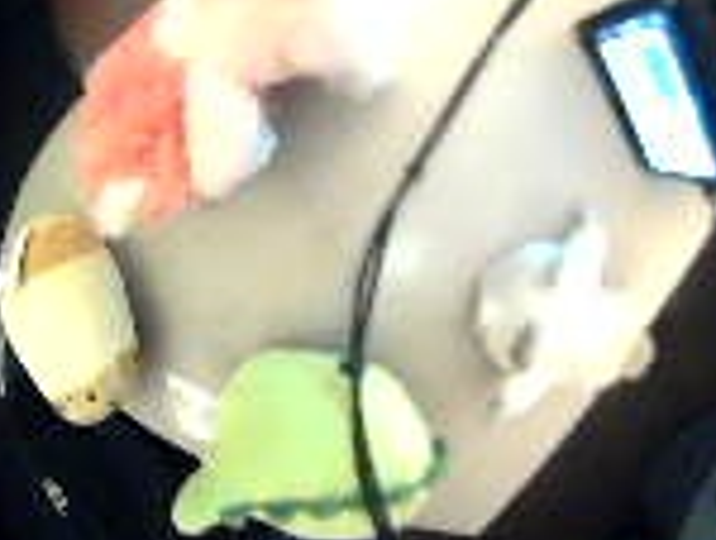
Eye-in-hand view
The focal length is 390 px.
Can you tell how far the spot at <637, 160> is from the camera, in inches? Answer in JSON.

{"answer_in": 9.1}

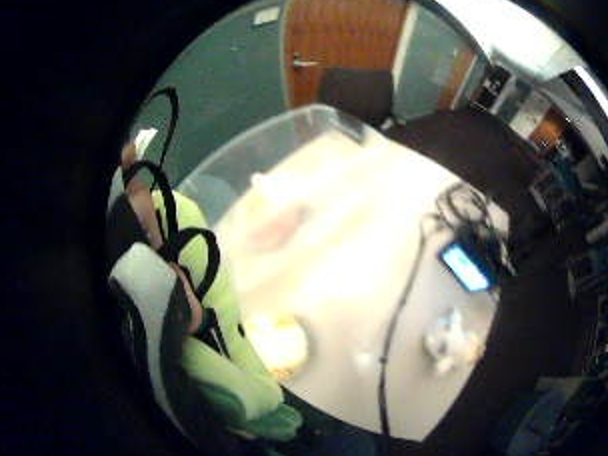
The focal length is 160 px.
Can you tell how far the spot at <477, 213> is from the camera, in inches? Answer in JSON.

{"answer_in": 11.6}

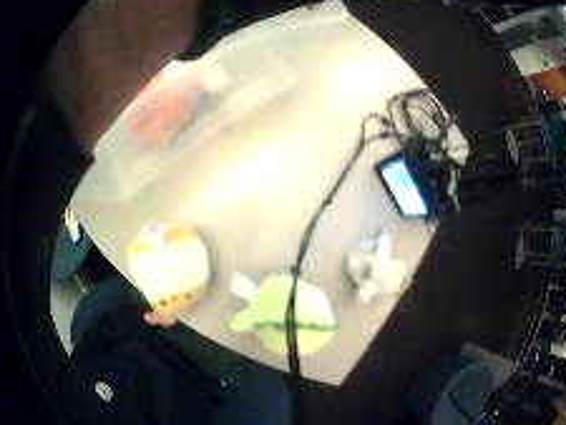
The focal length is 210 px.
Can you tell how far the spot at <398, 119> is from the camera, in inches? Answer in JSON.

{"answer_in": 16.2}

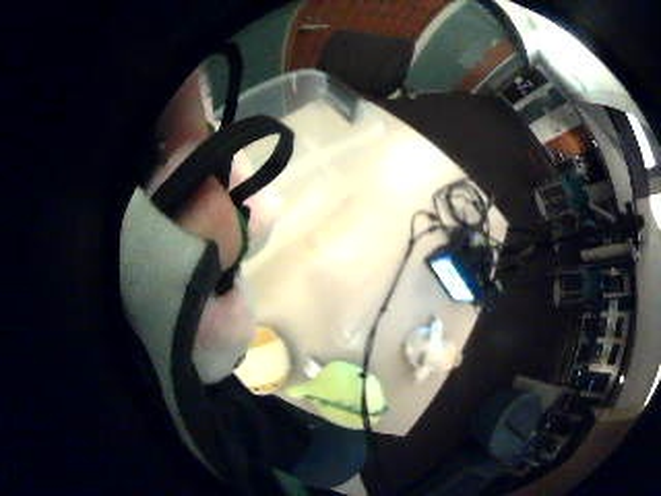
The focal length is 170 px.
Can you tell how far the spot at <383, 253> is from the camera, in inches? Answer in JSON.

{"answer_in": 15.3}

